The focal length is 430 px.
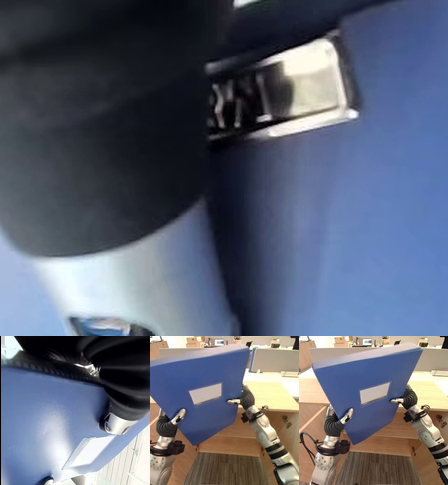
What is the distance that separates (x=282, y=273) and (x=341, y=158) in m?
0.02

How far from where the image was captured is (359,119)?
71 mm

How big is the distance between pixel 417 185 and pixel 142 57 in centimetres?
4.8

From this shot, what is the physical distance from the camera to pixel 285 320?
7.9cm

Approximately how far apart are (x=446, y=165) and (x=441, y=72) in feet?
0.05

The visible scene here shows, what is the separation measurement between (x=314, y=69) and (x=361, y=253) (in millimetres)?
32

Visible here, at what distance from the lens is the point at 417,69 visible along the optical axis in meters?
0.07

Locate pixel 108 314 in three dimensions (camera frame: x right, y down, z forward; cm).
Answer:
(-1.7, 2.1, 6.5)

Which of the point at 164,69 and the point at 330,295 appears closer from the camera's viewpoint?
the point at 164,69

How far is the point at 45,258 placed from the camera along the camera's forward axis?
62 millimetres

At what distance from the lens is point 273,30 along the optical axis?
0.237 feet

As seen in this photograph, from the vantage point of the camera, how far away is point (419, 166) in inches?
2.73

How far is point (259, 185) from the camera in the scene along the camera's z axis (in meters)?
0.08

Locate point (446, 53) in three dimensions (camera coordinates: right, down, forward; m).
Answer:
(0.035, -0.018, 0.066)

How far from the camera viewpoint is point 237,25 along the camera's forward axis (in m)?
0.07

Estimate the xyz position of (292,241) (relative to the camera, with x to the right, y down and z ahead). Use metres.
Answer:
(0.012, 0.013, 0.077)

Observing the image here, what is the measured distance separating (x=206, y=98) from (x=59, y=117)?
0.069ft

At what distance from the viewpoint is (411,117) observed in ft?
0.23

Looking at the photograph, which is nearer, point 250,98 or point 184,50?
point 184,50

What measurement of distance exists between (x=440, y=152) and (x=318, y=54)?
0.03 m
